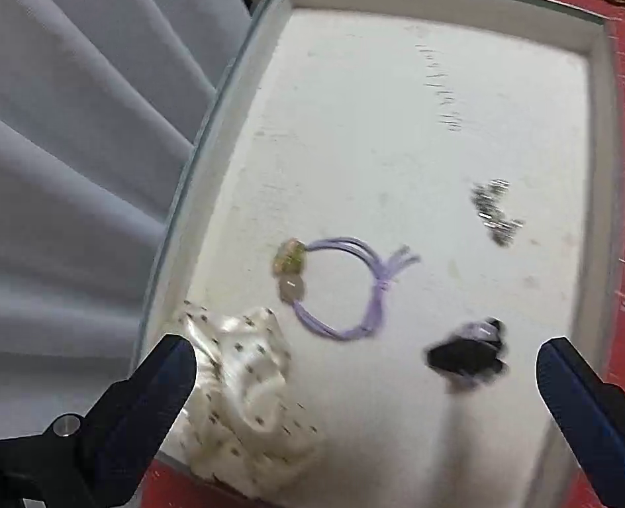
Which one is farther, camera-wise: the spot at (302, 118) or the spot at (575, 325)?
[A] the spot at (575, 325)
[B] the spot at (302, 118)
B
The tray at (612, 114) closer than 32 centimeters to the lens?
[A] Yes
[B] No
A
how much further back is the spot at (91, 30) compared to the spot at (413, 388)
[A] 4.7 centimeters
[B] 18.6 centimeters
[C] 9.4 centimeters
C
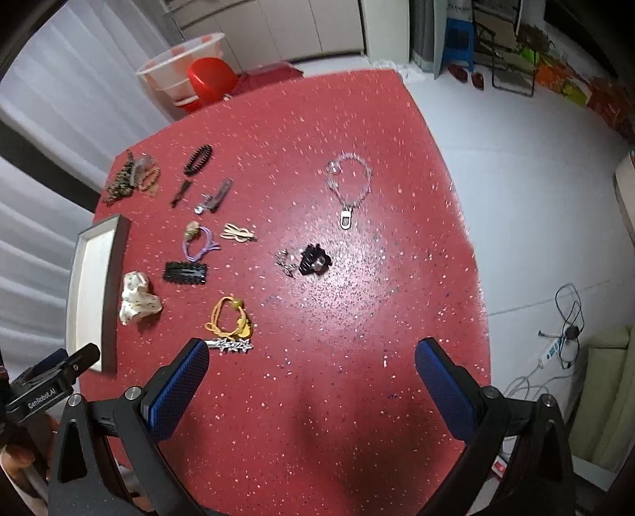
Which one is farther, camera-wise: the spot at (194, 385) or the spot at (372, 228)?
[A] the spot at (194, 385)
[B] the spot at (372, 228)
B
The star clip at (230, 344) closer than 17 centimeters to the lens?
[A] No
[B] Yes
A
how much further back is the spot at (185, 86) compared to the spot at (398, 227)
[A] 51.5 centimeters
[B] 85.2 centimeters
A
